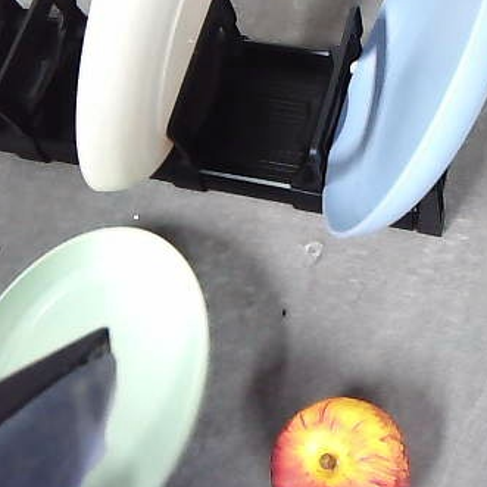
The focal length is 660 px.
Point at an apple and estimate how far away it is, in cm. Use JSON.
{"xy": [340, 464], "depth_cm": 32.5}
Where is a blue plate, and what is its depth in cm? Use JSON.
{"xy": [427, 58], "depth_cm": 37.8}
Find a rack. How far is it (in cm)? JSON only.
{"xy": [265, 124], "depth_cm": 46.3}
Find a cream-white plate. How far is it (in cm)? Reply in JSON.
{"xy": [147, 22], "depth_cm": 30.1}
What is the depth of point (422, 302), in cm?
40.6
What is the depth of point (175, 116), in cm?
39.1
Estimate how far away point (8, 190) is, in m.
0.489
